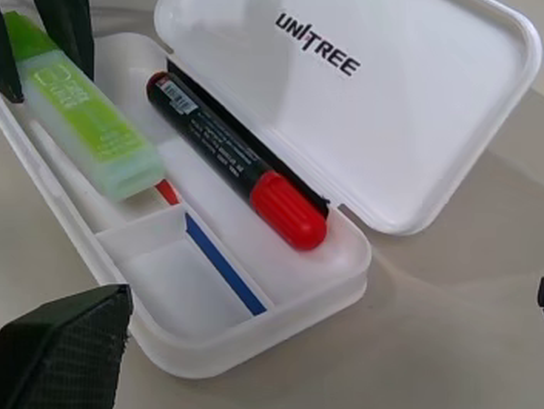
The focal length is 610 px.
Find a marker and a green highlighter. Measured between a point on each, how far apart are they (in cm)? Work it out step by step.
Marker: pixel (273, 198), depth ≈ 23.5 cm
Green highlighter: pixel (111, 153), depth ≈ 21.4 cm
Offset in the image plane ≈ 5.8 cm
Depth offset = 23.5 − 21.4 = 2.1 cm
Straight-line distance = √(offset in the image plane² + depth offset²) = √(5.8² + 2.1²) = 6.2 cm
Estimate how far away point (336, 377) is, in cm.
20.0
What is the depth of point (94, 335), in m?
0.09
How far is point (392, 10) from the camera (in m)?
0.23
